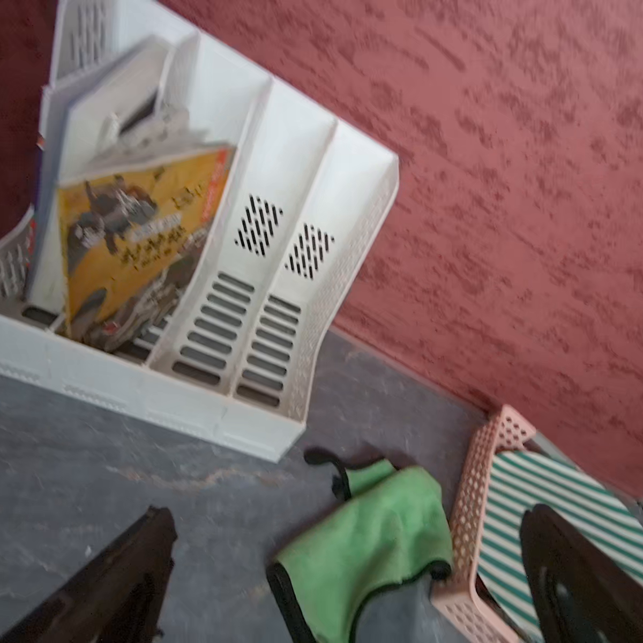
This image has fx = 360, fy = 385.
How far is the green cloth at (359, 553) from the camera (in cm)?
40.9
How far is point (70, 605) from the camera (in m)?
0.063
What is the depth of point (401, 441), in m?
0.539
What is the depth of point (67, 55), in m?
0.308
